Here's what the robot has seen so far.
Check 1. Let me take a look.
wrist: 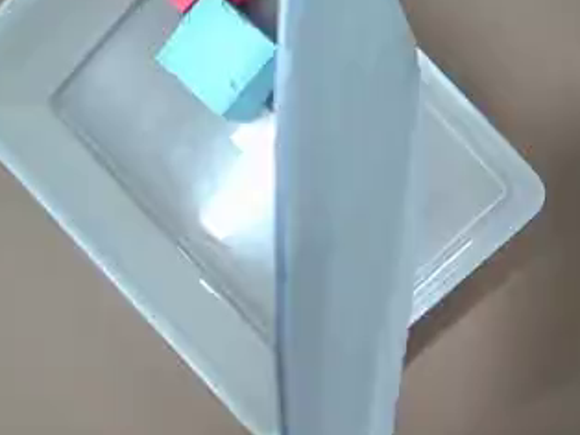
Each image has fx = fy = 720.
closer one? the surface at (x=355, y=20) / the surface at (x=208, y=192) the surface at (x=355, y=20)
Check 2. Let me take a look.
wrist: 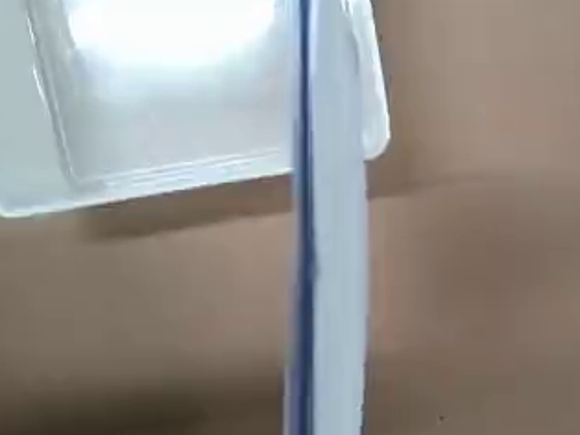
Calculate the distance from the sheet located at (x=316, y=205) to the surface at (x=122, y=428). 483 mm
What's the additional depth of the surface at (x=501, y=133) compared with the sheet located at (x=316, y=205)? 398 mm
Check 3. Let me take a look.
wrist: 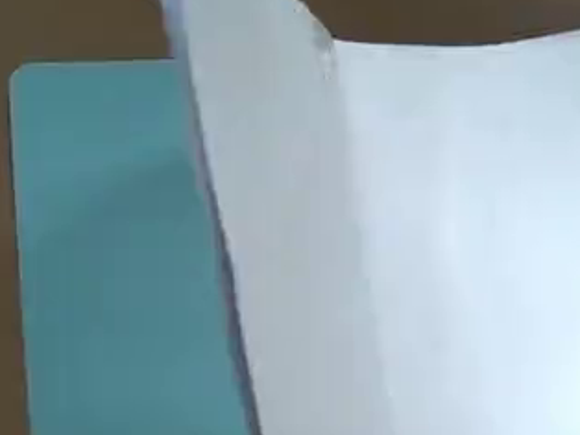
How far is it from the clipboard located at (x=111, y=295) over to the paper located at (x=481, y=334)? 153 mm
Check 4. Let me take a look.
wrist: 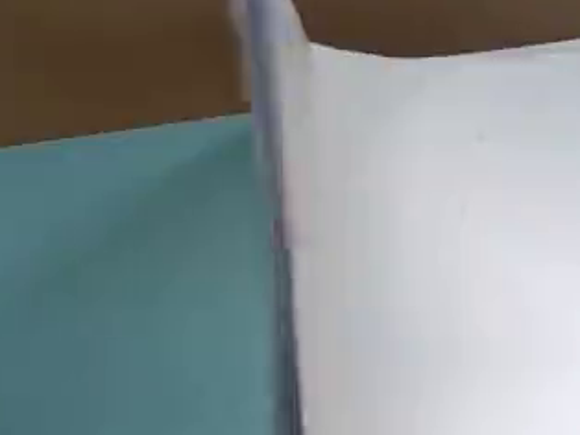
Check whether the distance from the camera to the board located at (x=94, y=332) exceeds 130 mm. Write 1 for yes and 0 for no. 1
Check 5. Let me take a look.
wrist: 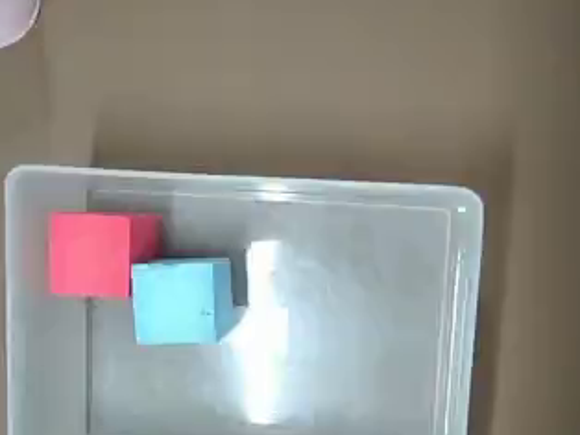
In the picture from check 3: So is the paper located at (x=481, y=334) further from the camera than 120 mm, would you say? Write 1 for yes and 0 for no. 1
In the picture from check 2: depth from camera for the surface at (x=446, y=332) 530 mm
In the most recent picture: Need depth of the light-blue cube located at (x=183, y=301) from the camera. 532 mm
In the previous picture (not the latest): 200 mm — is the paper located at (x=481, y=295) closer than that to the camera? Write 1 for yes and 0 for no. 0
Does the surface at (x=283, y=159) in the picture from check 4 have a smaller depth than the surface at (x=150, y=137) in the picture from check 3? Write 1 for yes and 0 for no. 1
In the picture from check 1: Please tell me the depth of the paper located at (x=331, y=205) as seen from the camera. 118 mm
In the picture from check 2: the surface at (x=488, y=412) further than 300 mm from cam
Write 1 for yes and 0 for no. 1
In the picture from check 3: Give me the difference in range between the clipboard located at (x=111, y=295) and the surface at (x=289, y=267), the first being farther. 169 mm
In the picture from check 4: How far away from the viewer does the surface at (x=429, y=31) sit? 292 mm
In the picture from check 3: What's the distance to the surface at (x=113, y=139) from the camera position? 308 mm
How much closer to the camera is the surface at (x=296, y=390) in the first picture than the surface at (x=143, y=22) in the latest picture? 492 mm
